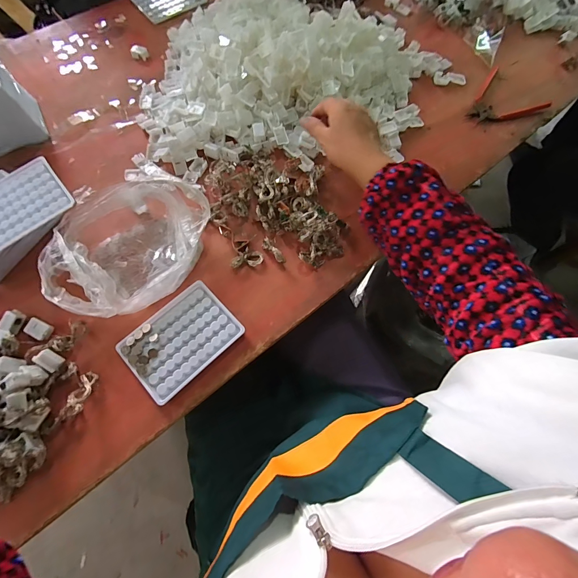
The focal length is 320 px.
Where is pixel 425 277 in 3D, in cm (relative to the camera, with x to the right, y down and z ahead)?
(15.0, -1.2, 35.4)

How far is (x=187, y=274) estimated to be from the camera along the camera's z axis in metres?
0.438

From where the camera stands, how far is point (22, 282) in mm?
443

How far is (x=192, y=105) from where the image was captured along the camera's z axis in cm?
50.4

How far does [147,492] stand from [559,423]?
909mm

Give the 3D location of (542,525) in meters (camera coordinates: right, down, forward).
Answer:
(0.133, 0.124, 0.170)

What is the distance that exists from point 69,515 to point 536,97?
1328 millimetres

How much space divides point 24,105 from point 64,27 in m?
0.260

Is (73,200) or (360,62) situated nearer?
(73,200)

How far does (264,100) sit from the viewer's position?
514 millimetres

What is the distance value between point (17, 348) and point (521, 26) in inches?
39.54

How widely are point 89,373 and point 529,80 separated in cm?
86.3

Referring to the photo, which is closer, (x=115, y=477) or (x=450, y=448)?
(x=450, y=448)

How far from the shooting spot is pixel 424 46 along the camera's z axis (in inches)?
25.21

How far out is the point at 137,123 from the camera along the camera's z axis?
0.517 m

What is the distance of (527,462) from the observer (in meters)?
0.201

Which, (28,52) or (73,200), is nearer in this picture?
(73,200)

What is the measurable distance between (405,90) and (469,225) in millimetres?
346

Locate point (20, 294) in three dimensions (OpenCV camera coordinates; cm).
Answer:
(-36.5, 0.8, 43.8)

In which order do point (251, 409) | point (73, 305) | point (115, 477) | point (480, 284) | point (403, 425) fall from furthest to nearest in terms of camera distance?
point (115, 477)
point (251, 409)
point (73, 305)
point (480, 284)
point (403, 425)

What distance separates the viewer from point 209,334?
0.400 meters

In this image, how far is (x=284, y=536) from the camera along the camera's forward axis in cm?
25.0

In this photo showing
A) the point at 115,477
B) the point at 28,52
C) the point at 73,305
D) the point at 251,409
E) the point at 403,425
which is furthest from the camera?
the point at 115,477
